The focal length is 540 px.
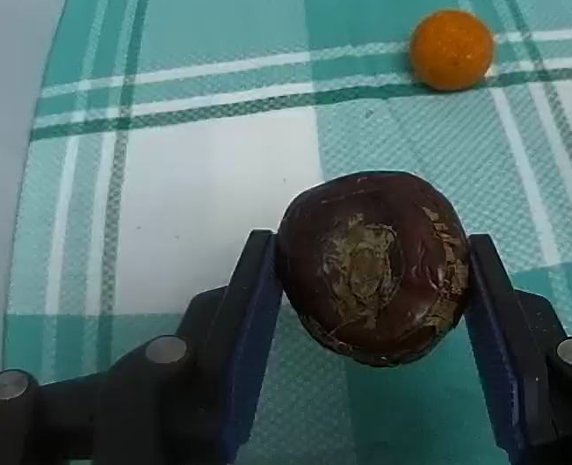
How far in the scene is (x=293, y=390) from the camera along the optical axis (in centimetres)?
16.3

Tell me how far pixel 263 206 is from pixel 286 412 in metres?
0.071

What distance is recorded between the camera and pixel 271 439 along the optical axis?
0.518 feet

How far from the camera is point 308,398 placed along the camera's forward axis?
0.161 meters

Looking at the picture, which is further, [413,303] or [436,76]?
[436,76]

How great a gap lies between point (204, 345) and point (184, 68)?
16.4cm

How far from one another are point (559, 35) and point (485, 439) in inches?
6.60

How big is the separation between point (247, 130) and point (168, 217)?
0.147 feet

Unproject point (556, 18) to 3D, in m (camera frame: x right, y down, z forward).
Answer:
(0.120, -0.092, 0.206)

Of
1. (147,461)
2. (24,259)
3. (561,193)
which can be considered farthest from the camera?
(24,259)

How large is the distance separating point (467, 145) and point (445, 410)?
0.094 metres

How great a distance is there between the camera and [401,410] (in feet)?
0.510

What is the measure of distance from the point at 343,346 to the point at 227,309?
2.6cm

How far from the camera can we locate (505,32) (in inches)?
8.10

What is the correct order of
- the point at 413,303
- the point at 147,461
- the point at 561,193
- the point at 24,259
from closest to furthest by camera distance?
the point at 147,461 < the point at 413,303 < the point at 561,193 < the point at 24,259

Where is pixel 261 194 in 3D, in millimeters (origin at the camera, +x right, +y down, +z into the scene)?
(-9, -13, 192)

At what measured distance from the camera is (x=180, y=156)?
20.4cm

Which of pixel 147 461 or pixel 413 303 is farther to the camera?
pixel 413 303

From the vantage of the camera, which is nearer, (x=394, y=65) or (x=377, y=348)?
(x=377, y=348)

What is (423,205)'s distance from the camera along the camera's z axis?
110mm

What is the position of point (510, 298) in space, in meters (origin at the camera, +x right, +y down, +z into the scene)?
(0.039, 0.013, 0.090)

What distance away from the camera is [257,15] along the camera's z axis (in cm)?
22.9

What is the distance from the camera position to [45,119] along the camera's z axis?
0.726 feet
